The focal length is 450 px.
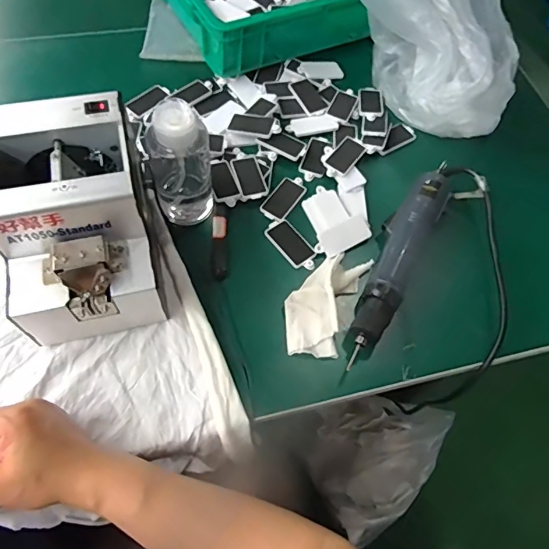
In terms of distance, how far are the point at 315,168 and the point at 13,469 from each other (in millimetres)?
436

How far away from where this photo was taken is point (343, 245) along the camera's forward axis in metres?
0.52

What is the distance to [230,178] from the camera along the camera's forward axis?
542 mm

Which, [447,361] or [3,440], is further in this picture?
[447,361]

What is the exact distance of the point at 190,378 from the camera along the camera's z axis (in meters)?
0.44

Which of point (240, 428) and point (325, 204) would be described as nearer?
point (240, 428)

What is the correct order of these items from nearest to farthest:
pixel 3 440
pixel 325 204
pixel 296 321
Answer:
1. pixel 3 440
2. pixel 296 321
3. pixel 325 204

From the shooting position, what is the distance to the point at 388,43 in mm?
597

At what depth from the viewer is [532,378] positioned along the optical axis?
4.375 feet

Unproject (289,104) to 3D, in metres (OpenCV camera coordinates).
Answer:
(0.021, -0.232, 0.619)

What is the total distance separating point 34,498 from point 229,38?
538 mm

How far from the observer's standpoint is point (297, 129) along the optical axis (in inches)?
23.39

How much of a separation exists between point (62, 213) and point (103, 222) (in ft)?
0.11

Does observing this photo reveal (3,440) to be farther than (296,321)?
No

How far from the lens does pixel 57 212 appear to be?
36.1 cm

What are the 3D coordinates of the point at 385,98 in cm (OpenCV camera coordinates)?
(15.3, -24.2, 62.4)

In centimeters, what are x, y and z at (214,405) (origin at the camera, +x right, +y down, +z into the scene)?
(-5.7, 12.3, 42.6)

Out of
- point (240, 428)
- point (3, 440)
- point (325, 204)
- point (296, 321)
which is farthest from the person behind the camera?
point (325, 204)

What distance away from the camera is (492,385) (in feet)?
4.61

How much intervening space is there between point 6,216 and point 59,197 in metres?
0.04

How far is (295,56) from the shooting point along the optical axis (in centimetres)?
64.9

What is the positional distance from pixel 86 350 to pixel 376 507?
674mm

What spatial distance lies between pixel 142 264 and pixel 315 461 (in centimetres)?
66.0
